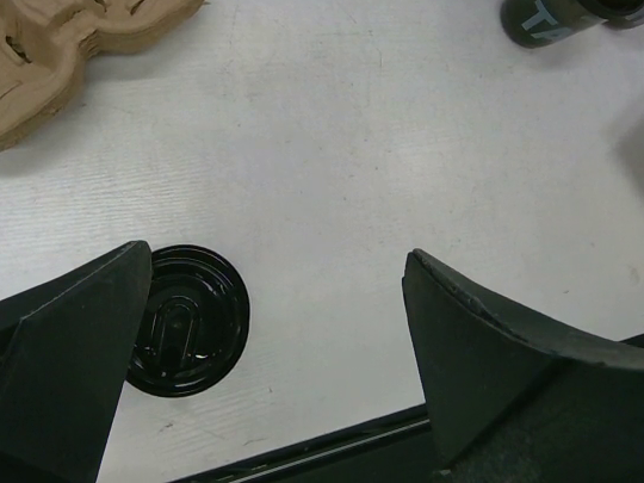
Q: Which side edge of the image is the black lid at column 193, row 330 not nearer to than the brown pulp cup carrier, right or left?
A: Left
Q: Imagine looking back at the camera from the far side of the scene. Would the black lid be on your left or right compared to the brown pulp cup carrier?
A: Left
